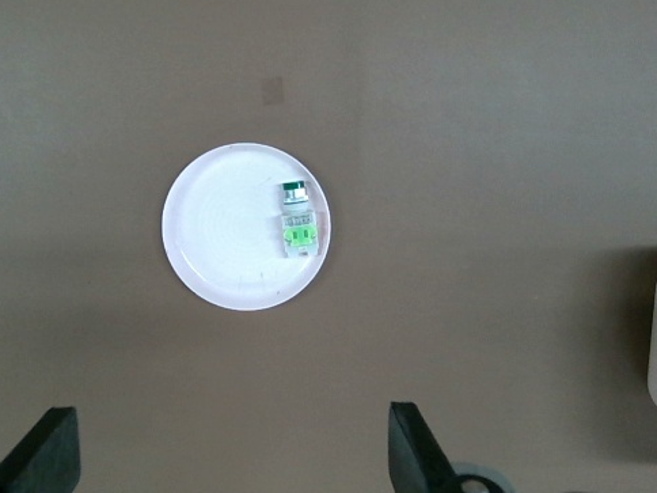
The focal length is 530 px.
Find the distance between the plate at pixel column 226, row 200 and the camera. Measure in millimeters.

That's 587 millimeters.

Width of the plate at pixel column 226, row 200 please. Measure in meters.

0.184 meters

